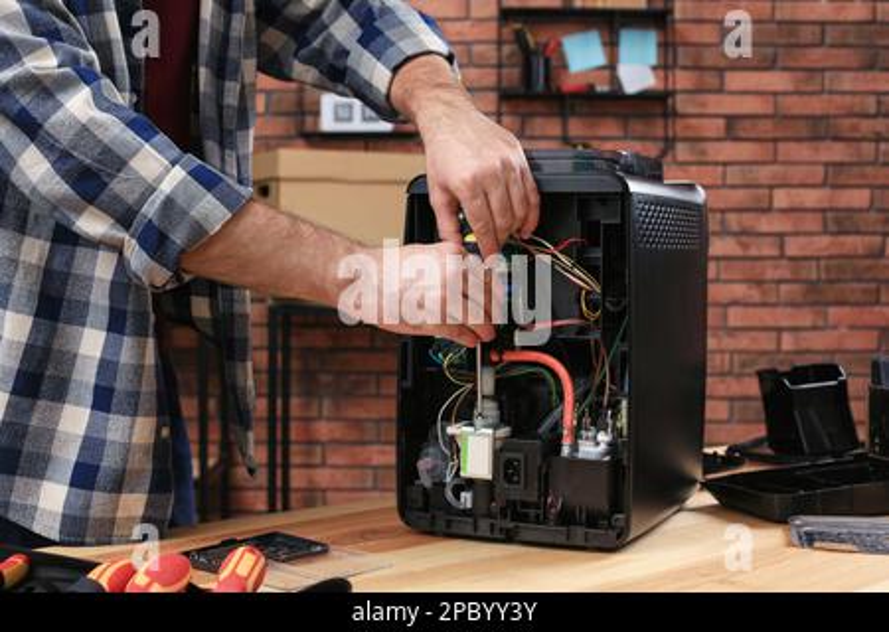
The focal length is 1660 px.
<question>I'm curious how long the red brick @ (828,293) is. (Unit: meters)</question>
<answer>around 0.22 m</answer>
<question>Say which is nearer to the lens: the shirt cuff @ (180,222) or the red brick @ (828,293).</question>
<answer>the shirt cuff</answer>
